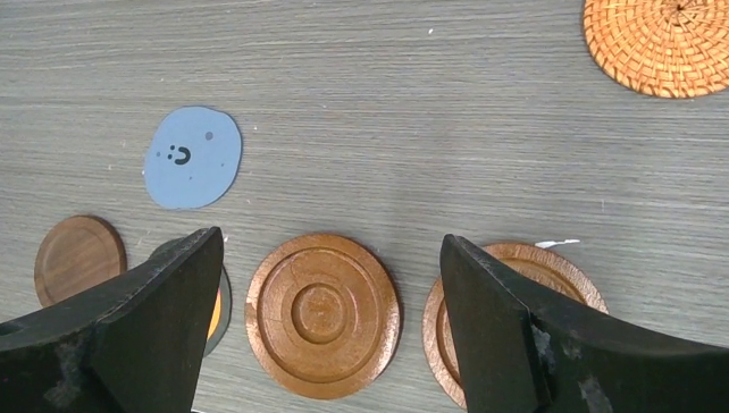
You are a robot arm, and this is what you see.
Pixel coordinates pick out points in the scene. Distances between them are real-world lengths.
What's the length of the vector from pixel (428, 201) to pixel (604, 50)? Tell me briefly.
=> roughly 14.3 cm
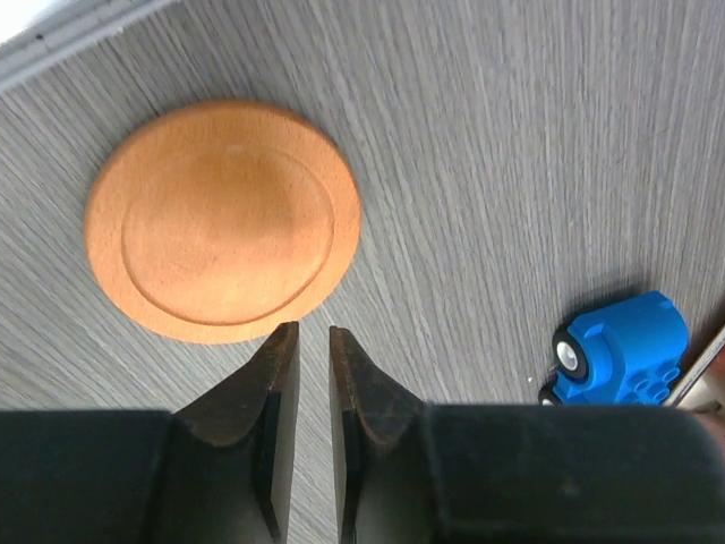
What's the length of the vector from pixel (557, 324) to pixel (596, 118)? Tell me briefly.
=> roughly 11.2 cm
